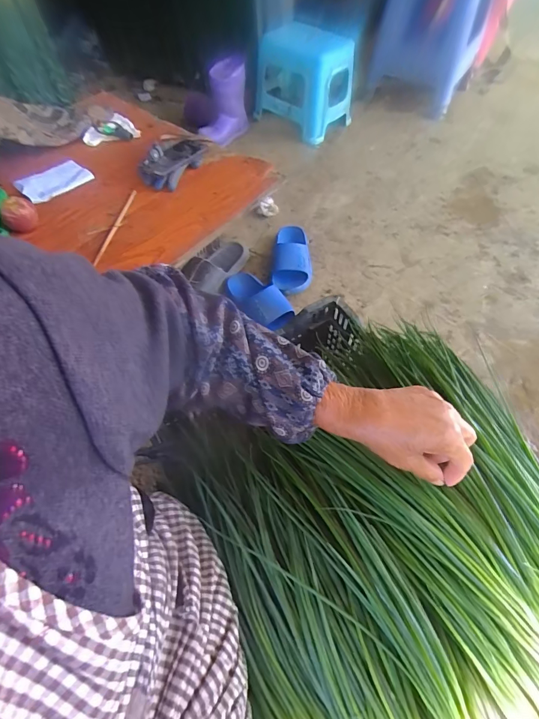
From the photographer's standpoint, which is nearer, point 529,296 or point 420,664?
point 420,664

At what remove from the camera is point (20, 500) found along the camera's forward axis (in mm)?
155

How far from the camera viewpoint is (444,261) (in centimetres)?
104.3

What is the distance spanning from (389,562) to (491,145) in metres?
1.457

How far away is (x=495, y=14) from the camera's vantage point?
1.310 m

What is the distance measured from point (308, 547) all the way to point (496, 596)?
0.548 ft

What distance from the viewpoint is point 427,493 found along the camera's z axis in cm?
36.0

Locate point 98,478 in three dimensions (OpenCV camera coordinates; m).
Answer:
(-0.093, 0.065, 0.202)

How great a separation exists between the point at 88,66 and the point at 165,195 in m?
1.825

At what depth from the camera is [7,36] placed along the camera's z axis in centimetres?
91.1

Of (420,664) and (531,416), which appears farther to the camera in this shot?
(531,416)

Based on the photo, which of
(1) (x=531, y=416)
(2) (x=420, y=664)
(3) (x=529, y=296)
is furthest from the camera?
(3) (x=529, y=296)

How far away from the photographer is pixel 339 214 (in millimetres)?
1151

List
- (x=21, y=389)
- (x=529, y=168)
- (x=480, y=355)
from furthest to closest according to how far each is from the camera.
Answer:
(x=529, y=168)
(x=480, y=355)
(x=21, y=389)

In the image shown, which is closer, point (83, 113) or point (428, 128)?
point (83, 113)

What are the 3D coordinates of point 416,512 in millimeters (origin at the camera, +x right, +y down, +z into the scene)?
(141, 146, 356)

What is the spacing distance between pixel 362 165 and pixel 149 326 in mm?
1285

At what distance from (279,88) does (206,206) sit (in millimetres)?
928

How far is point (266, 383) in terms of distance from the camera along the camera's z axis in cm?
32.6

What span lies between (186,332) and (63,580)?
193 mm

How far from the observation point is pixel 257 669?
0.365 meters

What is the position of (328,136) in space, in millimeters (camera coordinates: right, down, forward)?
(228, -859, 1431)

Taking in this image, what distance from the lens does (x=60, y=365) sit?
16.6 centimetres
